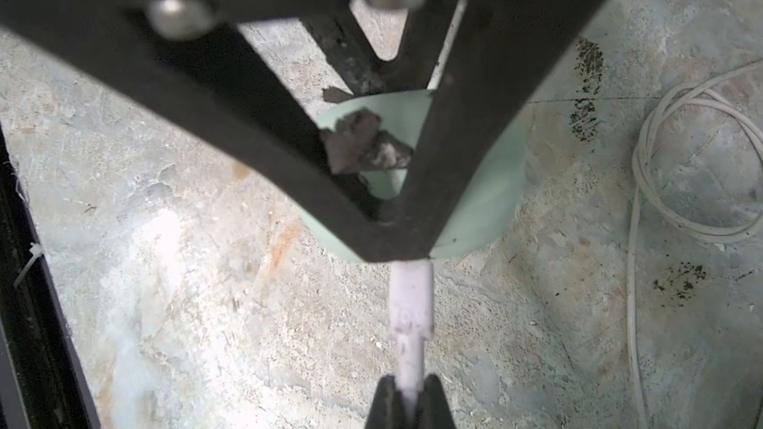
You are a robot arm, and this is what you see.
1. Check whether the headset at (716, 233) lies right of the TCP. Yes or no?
Yes.
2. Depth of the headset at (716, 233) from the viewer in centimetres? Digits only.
19.3
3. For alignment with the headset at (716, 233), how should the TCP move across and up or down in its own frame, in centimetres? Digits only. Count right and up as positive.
(14.6, -2.6)
